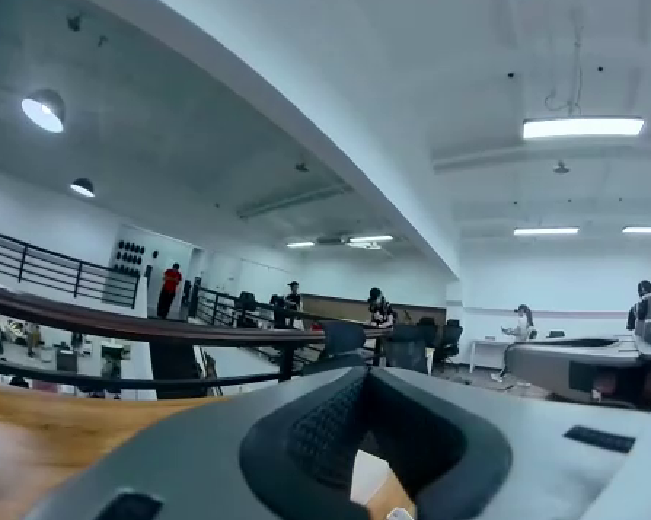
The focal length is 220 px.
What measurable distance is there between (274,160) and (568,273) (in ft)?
20.51

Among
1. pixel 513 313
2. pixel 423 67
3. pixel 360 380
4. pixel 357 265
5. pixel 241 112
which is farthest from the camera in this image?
pixel 357 265

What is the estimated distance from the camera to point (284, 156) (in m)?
3.35

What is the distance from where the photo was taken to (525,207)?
3097 mm

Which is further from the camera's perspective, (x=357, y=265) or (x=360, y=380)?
(x=357, y=265)

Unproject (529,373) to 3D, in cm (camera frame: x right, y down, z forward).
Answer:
(13.6, 8.0, 10.2)

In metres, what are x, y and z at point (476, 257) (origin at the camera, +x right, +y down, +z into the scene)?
(3.447, -0.070, 4.322)

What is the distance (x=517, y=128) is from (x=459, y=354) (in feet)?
14.72

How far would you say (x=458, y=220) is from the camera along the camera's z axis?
13.380ft

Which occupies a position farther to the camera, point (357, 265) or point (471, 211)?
point (357, 265)

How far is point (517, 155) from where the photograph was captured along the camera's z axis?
2.18 metres

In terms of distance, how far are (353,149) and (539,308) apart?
5.00 m

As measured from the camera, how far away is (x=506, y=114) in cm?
181.3

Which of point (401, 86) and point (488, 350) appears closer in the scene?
point (401, 86)

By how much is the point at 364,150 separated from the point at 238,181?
11.300 ft

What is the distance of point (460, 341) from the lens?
4.17 metres

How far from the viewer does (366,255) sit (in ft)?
19.01

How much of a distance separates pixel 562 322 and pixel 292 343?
215.82 inches

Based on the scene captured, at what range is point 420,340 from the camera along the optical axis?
196.0cm

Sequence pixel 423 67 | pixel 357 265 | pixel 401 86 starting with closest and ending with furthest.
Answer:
1. pixel 423 67
2. pixel 401 86
3. pixel 357 265

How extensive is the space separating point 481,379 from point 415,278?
268.4 centimetres

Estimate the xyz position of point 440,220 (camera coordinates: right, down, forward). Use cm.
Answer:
(183.1, -64.6, 320.5)

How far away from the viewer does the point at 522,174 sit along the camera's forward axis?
8.015ft
